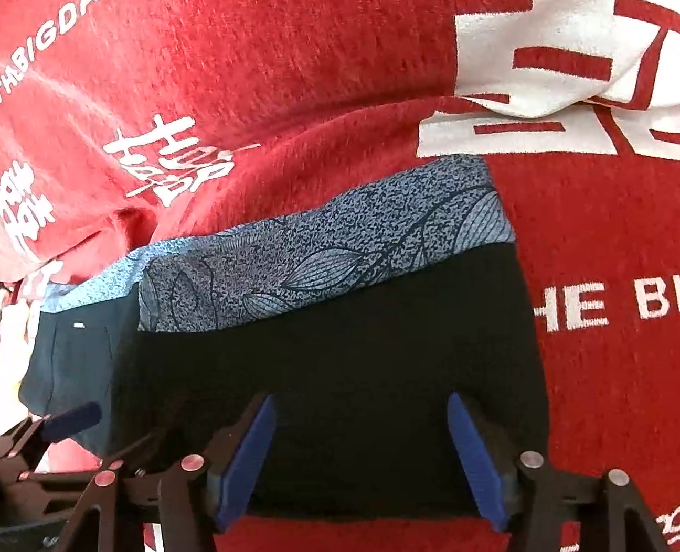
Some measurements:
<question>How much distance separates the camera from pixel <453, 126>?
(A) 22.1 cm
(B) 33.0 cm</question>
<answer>(A) 22.1 cm</answer>
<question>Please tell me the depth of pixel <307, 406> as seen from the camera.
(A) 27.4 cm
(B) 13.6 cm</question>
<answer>(B) 13.6 cm</answer>
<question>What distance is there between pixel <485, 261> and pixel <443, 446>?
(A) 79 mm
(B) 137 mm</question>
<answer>(A) 79 mm</answer>
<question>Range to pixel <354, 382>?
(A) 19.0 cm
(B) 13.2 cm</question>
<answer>(B) 13.2 cm</answer>
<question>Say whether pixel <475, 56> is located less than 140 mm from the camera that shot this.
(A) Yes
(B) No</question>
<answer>(B) No</answer>
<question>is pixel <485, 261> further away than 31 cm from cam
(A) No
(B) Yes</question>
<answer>(A) No</answer>
